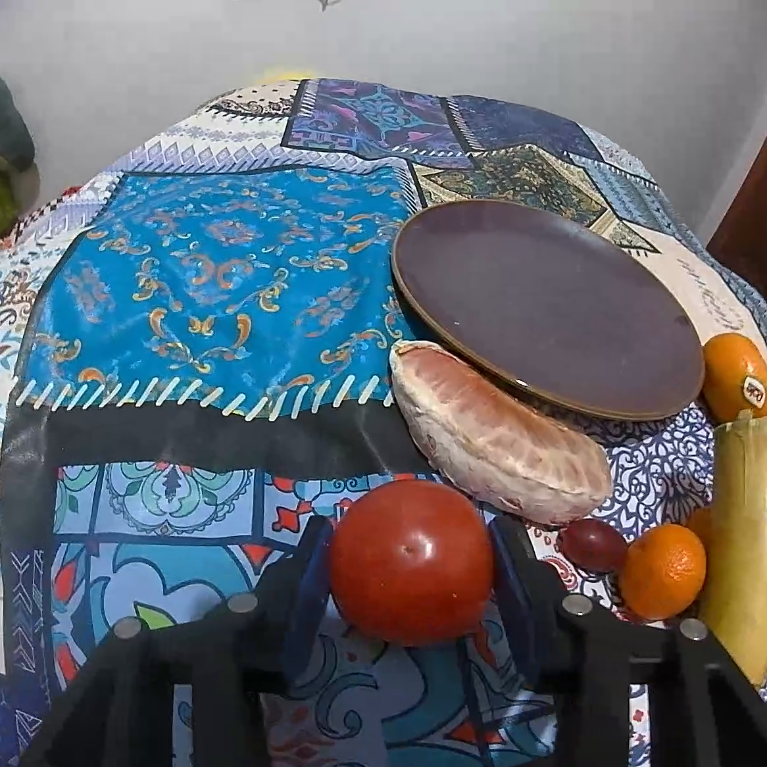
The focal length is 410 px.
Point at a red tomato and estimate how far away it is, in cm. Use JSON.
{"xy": [409, 547], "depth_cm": 9.6}
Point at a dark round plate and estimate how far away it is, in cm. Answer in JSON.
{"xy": [518, 289], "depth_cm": 22.1}
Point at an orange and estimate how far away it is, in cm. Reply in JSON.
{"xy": [661, 577], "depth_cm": 11.5}
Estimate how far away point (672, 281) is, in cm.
28.7
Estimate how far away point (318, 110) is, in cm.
33.2
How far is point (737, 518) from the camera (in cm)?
10.8
